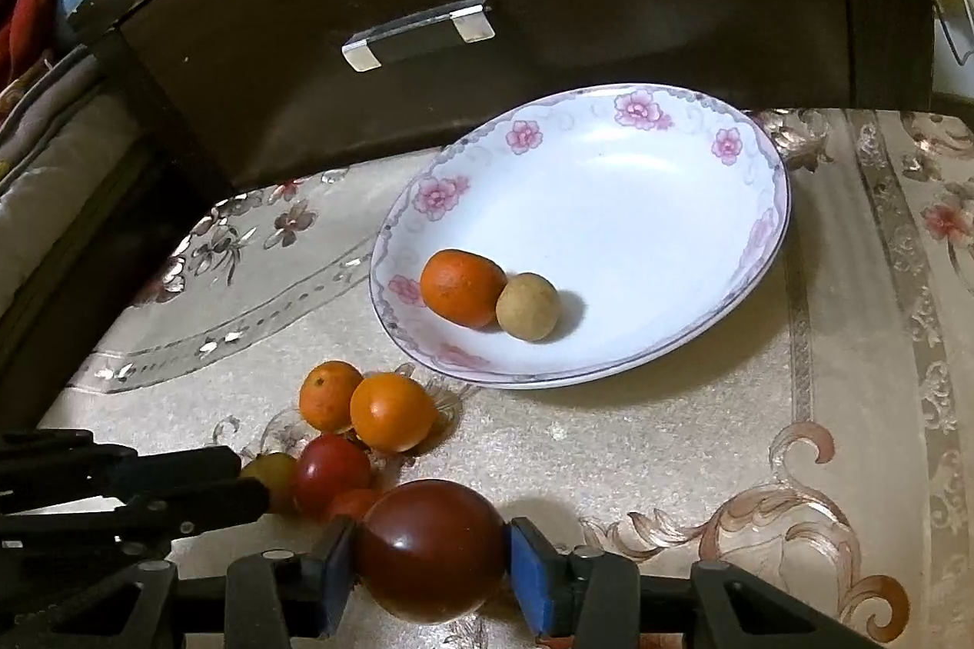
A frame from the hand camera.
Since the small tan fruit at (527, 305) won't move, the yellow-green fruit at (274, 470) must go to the right in the image to meet it.
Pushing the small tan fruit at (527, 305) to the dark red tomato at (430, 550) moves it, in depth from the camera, closer
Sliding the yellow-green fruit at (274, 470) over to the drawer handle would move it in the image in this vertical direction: up.
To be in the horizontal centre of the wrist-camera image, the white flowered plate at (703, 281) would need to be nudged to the left.
